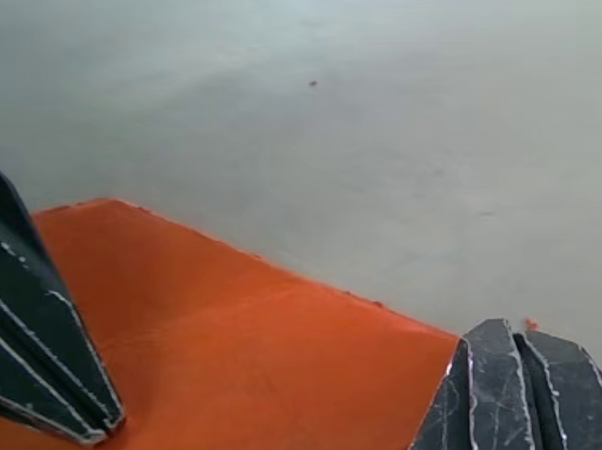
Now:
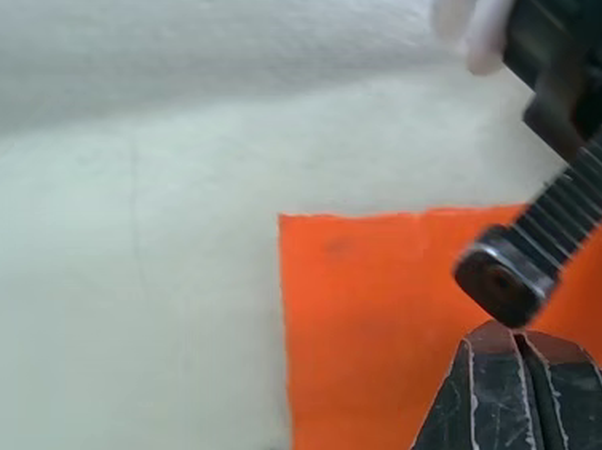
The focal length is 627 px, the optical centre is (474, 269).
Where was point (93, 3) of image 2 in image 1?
out of view
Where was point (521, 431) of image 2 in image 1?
on the gripper
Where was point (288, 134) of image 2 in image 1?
out of view
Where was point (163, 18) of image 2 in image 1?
out of view
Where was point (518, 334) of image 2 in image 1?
on the gripper
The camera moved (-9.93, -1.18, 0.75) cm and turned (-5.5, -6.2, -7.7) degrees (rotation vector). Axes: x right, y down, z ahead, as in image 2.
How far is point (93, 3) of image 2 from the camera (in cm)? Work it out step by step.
Same point in image 1: out of view, so can't triangulate
Depth ~ 15.3 cm
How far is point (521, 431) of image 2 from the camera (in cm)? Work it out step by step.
Same point in image 1: it moves with the camera, so can't triangulate
Depth ~ 6.6 cm
